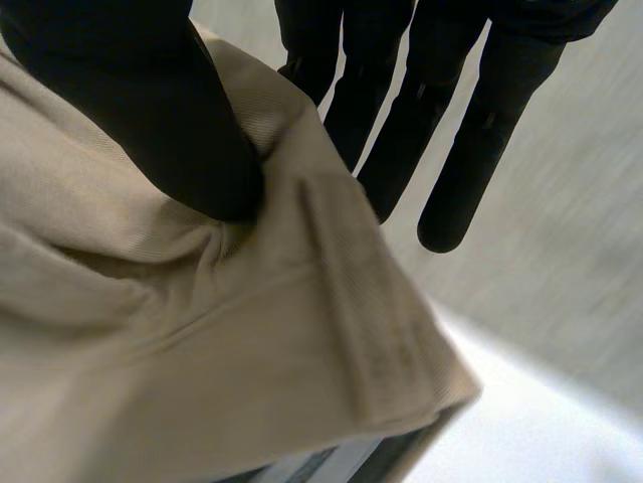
Looking at this photo, what's the depth of the spot at pixel (457, 318)?
A: 0.522 meters B: 1.054 meters
-> A
The spot at pixel (495, 344) or the spot at pixel (528, 429): which one is farther away from the camera?
A: the spot at pixel (528, 429) B: the spot at pixel (495, 344)
-> B
I want to know how far the spot at pixel (494, 379) is from the camera.
A: 0.206 meters B: 0.422 meters
-> B
What's the length of the vector from the spot at pixel (457, 318) to the spot at pixel (615, 465)?
A: 0.116 meters B: 0.210 meters
-> B
What's the distance from my viewpoint to the spot at pixel (556, 327)?
A: 0.481 meters B: 0.248 meters
-> A
Can you tell how far the spot at pixel (615, 465) is from the camera?
A: 0.665 meters B: 0.360 meters C: 1.229 meters D: 0.195 meters
-> B
Determine whether the spot at pixel (636, 231) is located at a distance greater than 0.9 meters from the camera.
A: Yes B: No
-> B
Between the spot at pixel (528, 429) and the spot at pixel (556, 327), how far is it?
A: 0.480 meters B: 0.242 meters C: 0.341 meters D: 0.172 meters
-> D
